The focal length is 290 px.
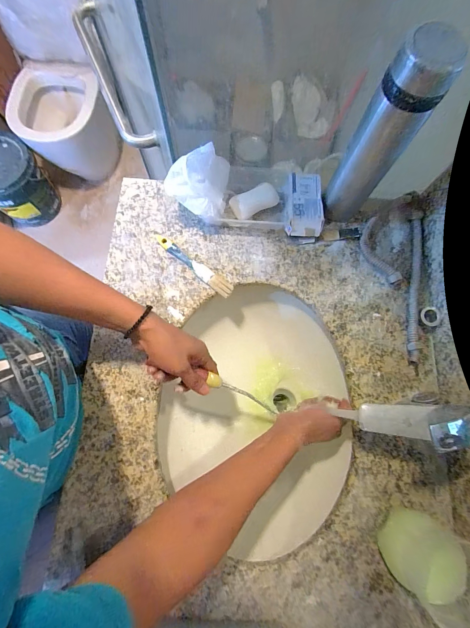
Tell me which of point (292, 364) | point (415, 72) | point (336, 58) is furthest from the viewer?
point (336, 58)

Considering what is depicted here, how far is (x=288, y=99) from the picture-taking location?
4.875 ft

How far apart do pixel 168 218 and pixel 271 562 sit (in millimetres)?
594

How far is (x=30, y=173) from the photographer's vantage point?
127.1cm

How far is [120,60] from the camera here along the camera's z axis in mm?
1040

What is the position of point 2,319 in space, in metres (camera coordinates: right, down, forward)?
(-0.252, 0.006, 0.312)

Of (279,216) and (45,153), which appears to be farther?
(45,153)

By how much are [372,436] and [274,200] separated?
433mm

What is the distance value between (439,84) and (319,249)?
27.4cm

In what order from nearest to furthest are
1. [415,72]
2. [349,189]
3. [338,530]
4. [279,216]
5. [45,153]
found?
[415,72], [338,530], [349,189], [279,216], [45,153]

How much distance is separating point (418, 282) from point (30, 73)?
173.1 cm

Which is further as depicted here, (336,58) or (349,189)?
(336,58)

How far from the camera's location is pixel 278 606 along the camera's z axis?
0.404 metres

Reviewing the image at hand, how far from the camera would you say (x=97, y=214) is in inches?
60.59

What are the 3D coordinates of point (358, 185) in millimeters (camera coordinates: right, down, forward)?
(202, -209, 468)

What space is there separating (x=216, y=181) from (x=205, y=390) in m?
0.361

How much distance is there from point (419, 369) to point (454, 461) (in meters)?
0.140

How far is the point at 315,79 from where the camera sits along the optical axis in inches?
53.94

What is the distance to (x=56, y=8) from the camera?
1.107 metres

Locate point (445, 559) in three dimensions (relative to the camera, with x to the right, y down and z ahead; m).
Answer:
(0.252, 0.293, 0.344)

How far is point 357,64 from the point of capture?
1250mm

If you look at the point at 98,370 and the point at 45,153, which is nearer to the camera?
the point at 98,370

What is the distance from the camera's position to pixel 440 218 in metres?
0.508
